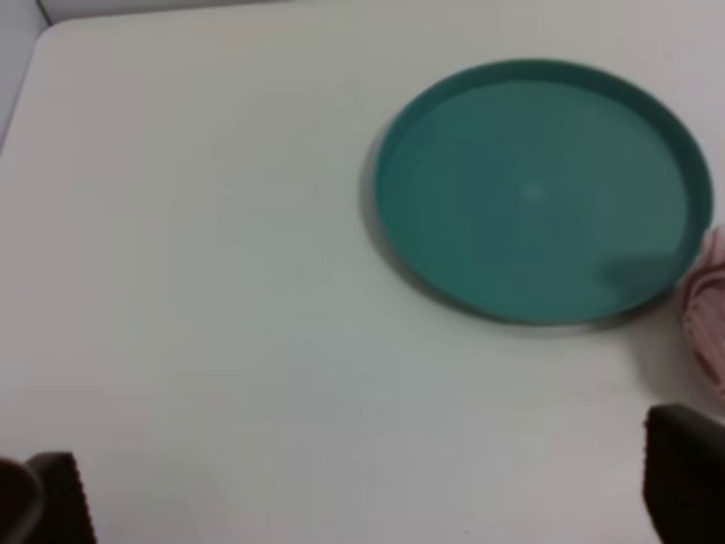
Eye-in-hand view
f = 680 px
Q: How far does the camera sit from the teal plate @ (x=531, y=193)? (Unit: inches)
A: Maybe 18.6 in.
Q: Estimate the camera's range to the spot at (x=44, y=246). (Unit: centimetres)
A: Around 47.1 cm.
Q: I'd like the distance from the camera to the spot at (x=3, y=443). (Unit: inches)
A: The camera is 15.6 in from the spot at (x=3, y=443).
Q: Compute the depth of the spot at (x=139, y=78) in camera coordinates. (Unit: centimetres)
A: Around 55.9 cm.
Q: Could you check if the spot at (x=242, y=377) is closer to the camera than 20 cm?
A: no
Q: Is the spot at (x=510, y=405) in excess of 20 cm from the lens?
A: yes
